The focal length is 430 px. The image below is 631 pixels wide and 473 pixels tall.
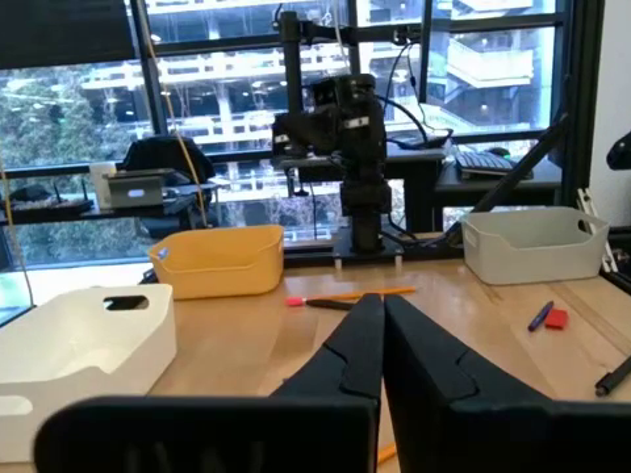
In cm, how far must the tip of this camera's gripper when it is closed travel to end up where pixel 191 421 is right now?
7.8

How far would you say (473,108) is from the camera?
3031mm

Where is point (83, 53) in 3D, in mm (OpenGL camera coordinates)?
(-1639, 1301, -3130)

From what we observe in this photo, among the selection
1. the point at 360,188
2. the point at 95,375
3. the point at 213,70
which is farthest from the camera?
the point at 213,70

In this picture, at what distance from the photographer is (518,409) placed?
39 mm

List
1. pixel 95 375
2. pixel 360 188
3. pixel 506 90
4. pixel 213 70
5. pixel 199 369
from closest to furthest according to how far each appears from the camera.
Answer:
pixel 95 375
pixel 199 369
pixel 360 188
pixel 506 90
pixel 213 70

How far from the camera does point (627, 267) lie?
716 millimetres

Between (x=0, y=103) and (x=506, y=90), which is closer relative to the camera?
(x=506, y=90)

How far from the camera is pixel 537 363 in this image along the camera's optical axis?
42.1 centimetres

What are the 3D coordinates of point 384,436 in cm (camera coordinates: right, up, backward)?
(5.8, -16.6, -34.7)

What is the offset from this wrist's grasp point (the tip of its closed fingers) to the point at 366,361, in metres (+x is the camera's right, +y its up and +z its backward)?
(-0.010, 0.000, 0.040)

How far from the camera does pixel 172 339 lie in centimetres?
50.3

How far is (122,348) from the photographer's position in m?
0.531

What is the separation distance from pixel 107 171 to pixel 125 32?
1584 millimetres

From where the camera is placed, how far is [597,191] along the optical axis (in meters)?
3.041

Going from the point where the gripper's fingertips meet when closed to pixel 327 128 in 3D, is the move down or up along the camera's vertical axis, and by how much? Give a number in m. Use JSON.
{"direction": "up", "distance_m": 0.168}

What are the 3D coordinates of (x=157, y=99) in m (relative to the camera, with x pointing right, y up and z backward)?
(-1.171, 1.022, -3.253)

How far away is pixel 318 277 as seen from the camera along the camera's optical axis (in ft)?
2.351

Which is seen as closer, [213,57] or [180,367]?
[180,367]

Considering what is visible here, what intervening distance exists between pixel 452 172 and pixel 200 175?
188.8 centimetres

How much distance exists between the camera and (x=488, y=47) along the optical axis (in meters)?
2.907

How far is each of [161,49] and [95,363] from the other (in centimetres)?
317.0

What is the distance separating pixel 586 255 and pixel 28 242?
4073 millimetres

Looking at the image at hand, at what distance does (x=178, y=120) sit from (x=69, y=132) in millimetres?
837

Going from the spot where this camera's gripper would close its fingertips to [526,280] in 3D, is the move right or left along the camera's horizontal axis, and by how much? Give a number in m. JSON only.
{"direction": "right", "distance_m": 0.295}

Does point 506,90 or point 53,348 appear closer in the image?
point 53,348

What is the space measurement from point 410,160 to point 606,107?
233.3cm
